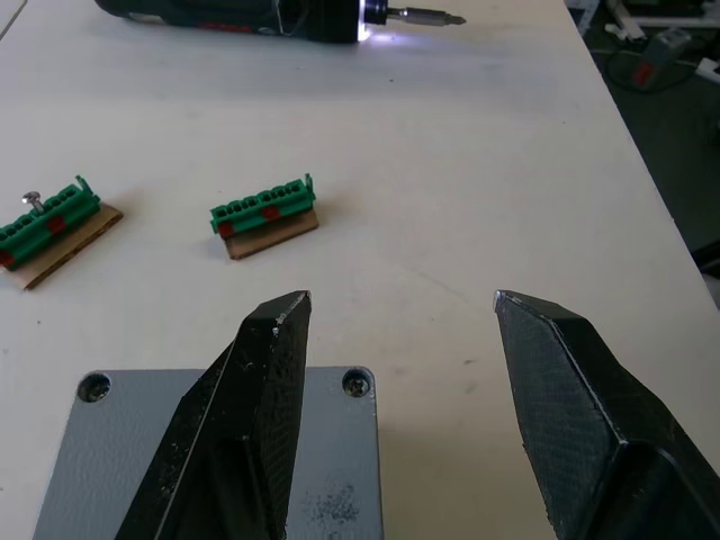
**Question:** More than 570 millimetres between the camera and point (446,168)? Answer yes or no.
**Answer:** no

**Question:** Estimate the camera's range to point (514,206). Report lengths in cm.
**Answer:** roughly 22.9 centimetres

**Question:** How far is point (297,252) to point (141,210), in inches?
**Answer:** roughly 3.2 inches

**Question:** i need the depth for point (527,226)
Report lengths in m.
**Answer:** roughly 0.222 metres

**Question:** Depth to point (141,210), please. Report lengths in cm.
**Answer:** roughly 21.4 centimetres

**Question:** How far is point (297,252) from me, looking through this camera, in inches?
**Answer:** roughly 8.1 inches

